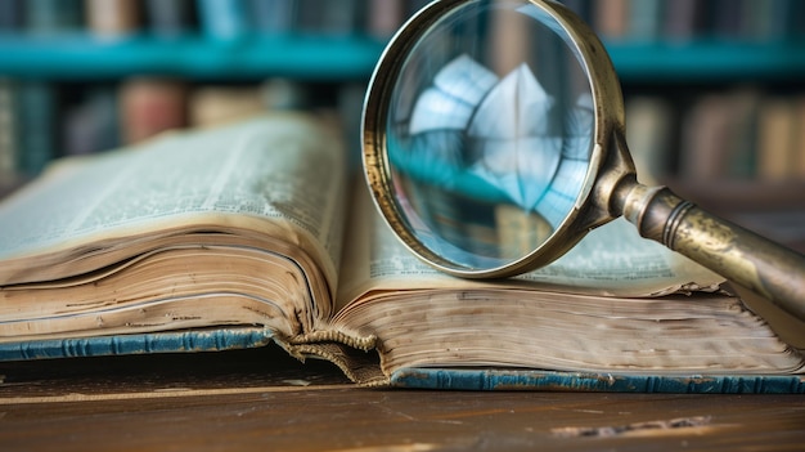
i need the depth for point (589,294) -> 445 mm
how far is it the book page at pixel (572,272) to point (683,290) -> 44 mm
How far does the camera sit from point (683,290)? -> 440 mm
